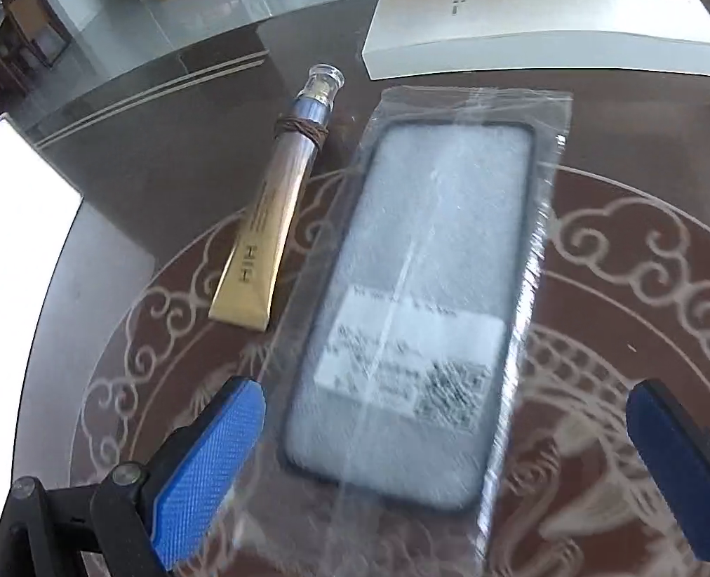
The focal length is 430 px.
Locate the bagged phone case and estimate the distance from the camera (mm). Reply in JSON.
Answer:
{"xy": [429, 295], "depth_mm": 150}

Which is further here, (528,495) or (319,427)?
(319,427)

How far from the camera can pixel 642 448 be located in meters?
0.086

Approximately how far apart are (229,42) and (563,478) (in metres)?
0.389

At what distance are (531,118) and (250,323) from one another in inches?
6.00

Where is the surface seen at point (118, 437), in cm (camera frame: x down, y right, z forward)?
(7.6, -12.5, 18.9)

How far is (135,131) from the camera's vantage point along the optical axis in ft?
1.027

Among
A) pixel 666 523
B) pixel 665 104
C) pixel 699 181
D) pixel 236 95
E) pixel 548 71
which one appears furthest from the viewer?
pixel 236 95

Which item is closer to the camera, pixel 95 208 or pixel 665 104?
pixel 665 104

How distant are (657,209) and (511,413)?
0.339 feet

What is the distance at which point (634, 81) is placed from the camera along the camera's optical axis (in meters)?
0.172

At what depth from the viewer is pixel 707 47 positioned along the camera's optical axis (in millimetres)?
143

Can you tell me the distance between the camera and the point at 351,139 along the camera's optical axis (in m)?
0.215

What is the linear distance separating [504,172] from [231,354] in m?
0.138

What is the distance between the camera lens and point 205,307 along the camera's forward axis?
0.201m

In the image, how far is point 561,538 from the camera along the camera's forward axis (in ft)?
0.366

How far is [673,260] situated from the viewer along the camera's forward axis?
133mm

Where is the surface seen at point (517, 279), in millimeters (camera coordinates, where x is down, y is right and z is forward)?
(-3, 55, 141)
